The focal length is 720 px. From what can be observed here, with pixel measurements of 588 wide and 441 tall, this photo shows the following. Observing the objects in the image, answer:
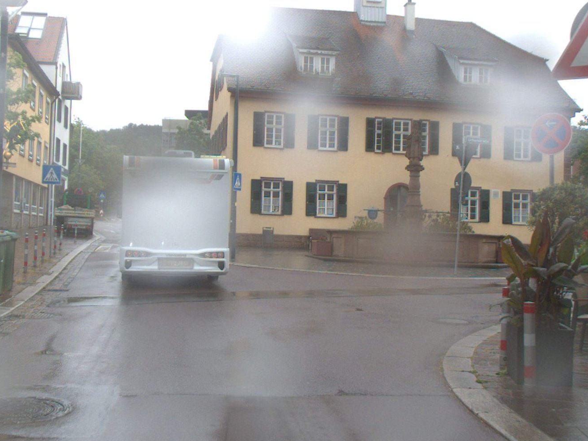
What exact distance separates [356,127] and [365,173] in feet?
7.06

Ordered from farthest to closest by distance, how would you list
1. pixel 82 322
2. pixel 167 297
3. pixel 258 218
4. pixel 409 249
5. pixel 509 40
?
pixel 258 218
pixel 409 249
pixel 167 297
pixel 82 322
pixel 509 40

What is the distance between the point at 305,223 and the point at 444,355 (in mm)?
26283

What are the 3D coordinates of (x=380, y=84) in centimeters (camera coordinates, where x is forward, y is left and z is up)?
(3620, -428, 648)

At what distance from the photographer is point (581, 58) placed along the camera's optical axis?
191 inches

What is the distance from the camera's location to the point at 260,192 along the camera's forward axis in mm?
34170

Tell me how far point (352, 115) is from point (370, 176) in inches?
116

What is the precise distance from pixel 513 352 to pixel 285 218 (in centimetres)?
2709

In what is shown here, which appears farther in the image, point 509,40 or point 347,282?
point 347,282

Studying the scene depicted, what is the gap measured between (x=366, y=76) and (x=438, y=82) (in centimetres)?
374

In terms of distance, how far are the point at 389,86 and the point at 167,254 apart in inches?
949

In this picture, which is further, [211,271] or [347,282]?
[347,282]

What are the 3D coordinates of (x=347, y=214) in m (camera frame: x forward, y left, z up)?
(34.95, -2.55, 0.28)

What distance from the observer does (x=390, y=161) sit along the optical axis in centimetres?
3550

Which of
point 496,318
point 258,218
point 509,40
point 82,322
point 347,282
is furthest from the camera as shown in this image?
point 258,218

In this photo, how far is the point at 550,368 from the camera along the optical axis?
6.51m

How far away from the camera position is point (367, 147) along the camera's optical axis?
116ft

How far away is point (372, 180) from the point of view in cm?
3530

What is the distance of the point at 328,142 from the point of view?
35023 mm

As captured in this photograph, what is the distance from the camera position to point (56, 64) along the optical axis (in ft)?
183

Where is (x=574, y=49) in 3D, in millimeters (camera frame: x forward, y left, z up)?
(5168, -1961, 1139)

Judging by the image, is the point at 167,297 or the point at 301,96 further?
the point at 301,96

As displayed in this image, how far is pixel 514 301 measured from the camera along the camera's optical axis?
7000 millimetres
